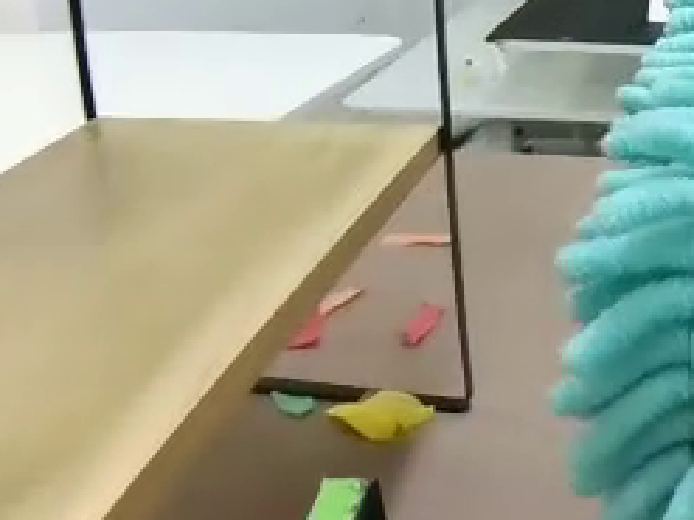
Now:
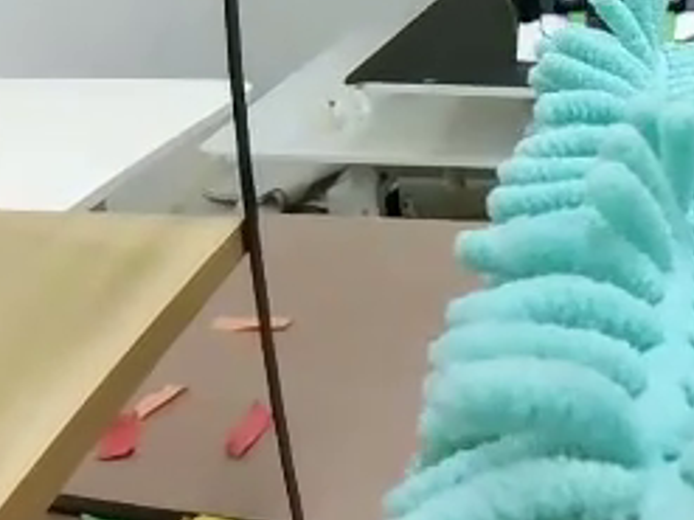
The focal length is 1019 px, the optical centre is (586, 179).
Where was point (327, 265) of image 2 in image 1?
[484, 193]
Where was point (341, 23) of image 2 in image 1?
out of view
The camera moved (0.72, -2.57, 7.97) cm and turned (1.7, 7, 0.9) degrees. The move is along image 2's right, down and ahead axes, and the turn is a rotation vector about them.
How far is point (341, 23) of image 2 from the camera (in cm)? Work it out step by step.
Same point in image 1: out of view, so can't triangulate
Depth ≈ 331.5 cm
